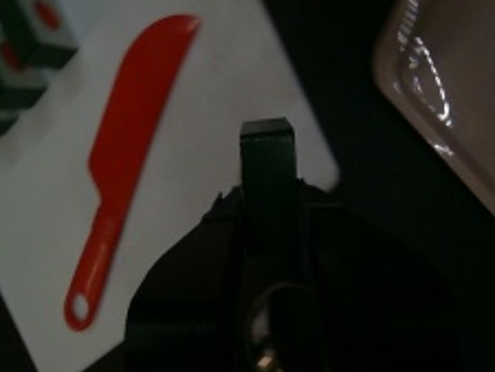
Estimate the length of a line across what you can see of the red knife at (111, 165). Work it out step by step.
True span ≈ 4.0 cm
Endpoints: (89, 157), (139, 175)
Span in pixels = sqrt((139 - 89)^2 + (175 - 157)^2) = 53 px
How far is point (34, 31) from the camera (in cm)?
20.9
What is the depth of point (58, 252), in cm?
26.1
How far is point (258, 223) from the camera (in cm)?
13.1
